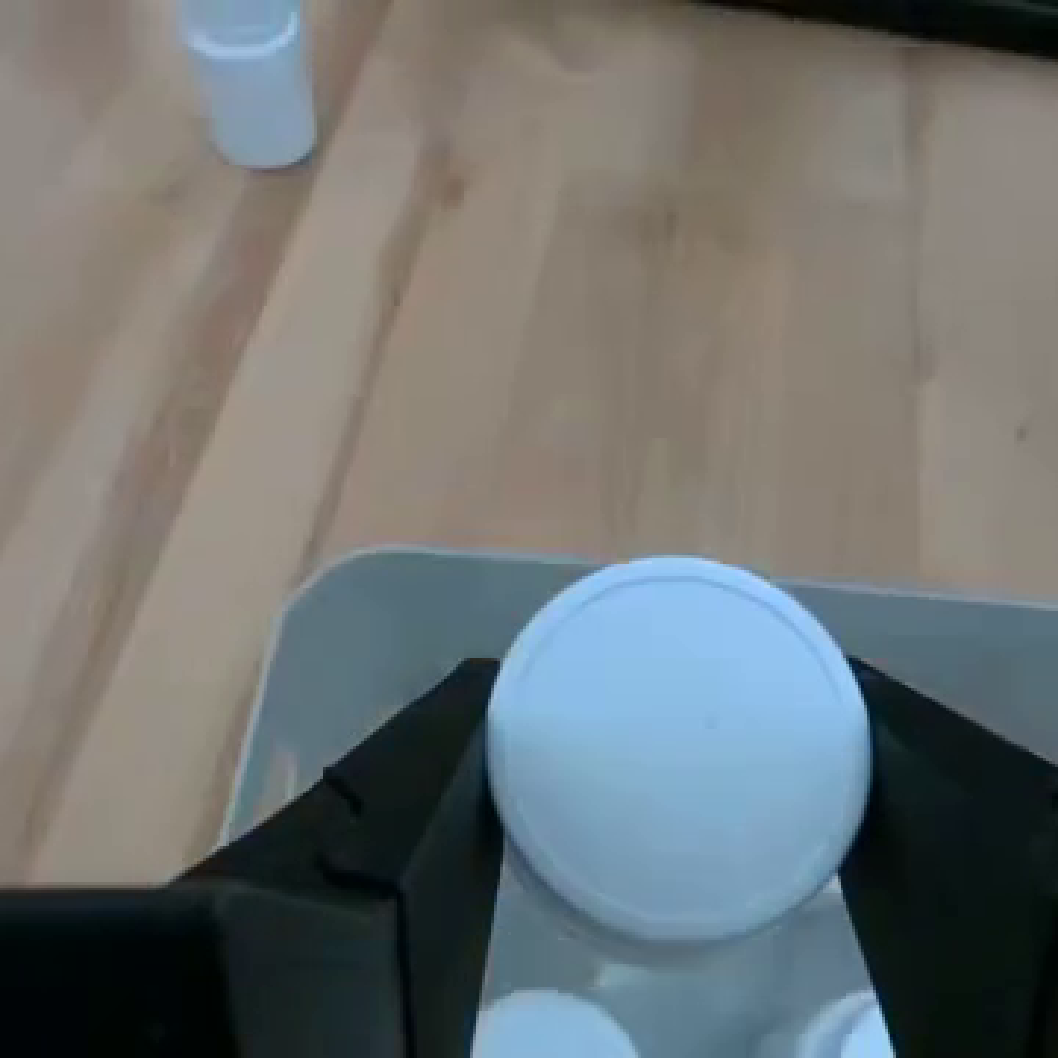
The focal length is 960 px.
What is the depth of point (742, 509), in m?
0.312
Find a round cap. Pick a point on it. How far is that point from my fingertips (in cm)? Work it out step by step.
Where the fingertips would meet: at (657, 695), depth ≈ 10.9 cm
Round cap: at (680, 733), depth ≈ 9.0 cm
Ahead = object depth − fingertip depth = 9.0 − 10.9 = -1.9 cm
Right of the fingertips ≈ 0.0 cm
Down from the fingertips ≈ 0.0 cm
Straight-line distance = √(ahead² + right² + down²) = √((-1.9)² + 0.0² + 0.0²) = 1.9 cm
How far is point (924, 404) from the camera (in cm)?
34.0
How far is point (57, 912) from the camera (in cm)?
3.5
